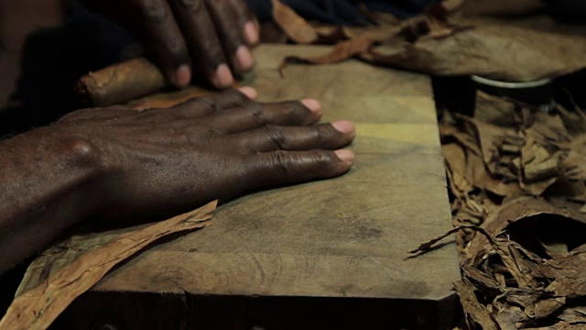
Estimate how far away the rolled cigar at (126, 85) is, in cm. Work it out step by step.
Endpoints: (81, 95), (159, 70)
Real span ≈ 5.3 cm
Span in the image = √((159 − 81)² + (95 − 70)²) = 82 px
Focal length ≈ 1410 px
Depth = focal length × real span ÷ span in the image = 1410 × 5.3 ÷ 82 = 91.1 cm
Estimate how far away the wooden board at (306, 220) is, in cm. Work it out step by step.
Endpoints: (106, 277), (459, 277)
Real span ≈ 19.5 cm
Span in the image = 459 − 106 = 353 px
Depth = focal length × real span ÷ span in the image = 1410 × 19.5 ÷ 353 = 77.9 cm
